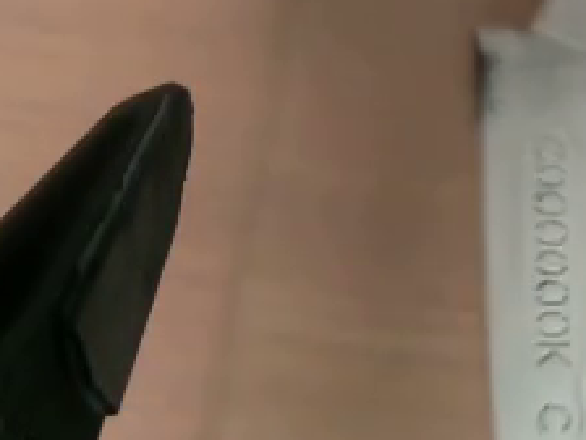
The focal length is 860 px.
Give me the range from the camera to the spot at pixel (317, 79). I need it in m. Tell me briefly.
=> About 0.300 metres from the camera.
Estimate the distance from the camera to the knife located at (555, 310). I need it in m. Tell me briefly.
=> It's roughly 0.256 metres from the lens.
Roughly how far is the knife located at (555, 310) from the spot at pixel (317, 9) in the actual scene (m)? Tell me briefly.
=> 0.136 metres or so.
What's the z-distance of the spot at pixel (304, 273) from the camera (m)? Tell me briefly.
=> It's 0.285 metres away.
Give an estimate of the distance between the spot at pixel (317, 79) and the spot at pixel (286, 260). I need it in m. Tell me briefly.
=> Somewhere around 0.064 metres.
is the camera less than 0.2 metres away from the spot at pixel (22, 48)
=> no
